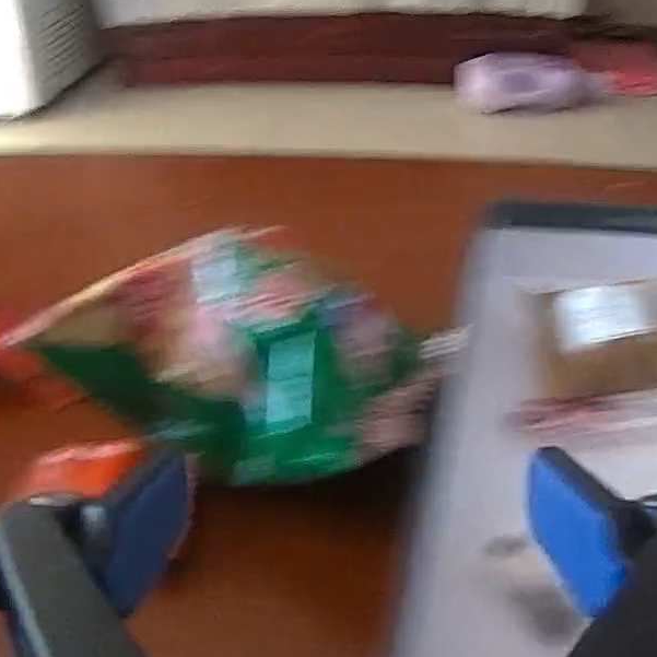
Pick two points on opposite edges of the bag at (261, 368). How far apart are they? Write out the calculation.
Real size ≈ 10.4 cm
Edges: (113, 274), (392, 452)
Apparent size = √((392 − 113)² + (452 − 274)²) = 331 px
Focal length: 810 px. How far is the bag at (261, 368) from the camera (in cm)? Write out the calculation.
Distance = focal length × real size / apparent size = 810 × 10.4 / 331 = 25.5 cm
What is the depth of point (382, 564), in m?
0.24
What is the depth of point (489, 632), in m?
0.21
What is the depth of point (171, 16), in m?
1.92
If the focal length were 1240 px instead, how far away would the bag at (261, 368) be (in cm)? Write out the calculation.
Distance = focal length × real size / apparent size = 1240 × 10.4 / 331 = 39.0 cm
